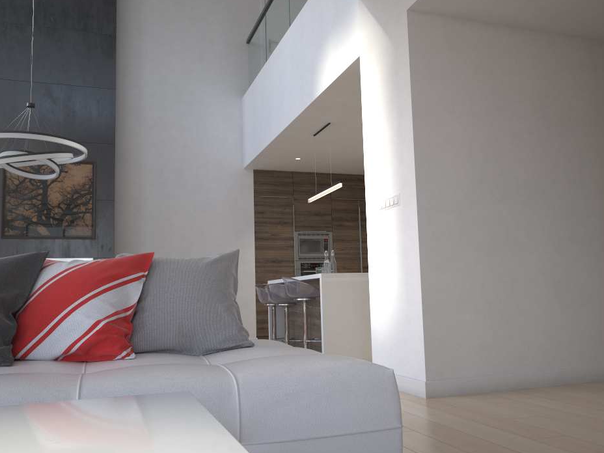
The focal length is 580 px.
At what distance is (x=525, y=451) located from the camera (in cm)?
226

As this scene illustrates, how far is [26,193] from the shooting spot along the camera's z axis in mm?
7054

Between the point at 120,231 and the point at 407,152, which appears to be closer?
the point at 407,152

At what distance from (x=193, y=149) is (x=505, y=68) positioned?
5.05 meters

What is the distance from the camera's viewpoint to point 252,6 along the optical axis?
28.5 ft

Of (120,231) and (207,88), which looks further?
(207,88)

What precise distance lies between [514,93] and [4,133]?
13.4 ft

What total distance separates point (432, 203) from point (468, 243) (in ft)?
1.19

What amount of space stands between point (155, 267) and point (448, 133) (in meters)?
2.28

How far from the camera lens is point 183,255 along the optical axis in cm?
790

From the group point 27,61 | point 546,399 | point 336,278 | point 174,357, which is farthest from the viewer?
point 27,61

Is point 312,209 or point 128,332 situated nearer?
point 128,332

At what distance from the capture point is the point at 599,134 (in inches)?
166

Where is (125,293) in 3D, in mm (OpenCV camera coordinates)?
(-668, 253, 2199)

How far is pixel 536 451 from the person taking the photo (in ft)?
7.41

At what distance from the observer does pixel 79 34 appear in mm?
7509

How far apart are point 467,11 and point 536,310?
2.06 m

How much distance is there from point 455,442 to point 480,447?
0.12 m

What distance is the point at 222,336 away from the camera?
7.40 ft

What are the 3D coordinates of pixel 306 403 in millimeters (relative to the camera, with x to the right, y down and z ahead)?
(12, 506, 1642)

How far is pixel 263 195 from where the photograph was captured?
8.38 m

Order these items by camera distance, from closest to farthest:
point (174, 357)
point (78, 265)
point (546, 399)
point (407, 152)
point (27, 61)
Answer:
1. point (174, 357)
2. point (78, 265)
3. point (546, 399)
4. point (407, 152)
5. point (27, 61)

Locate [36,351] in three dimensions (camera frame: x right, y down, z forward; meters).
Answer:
(-0.92, 0.43, 2.01)
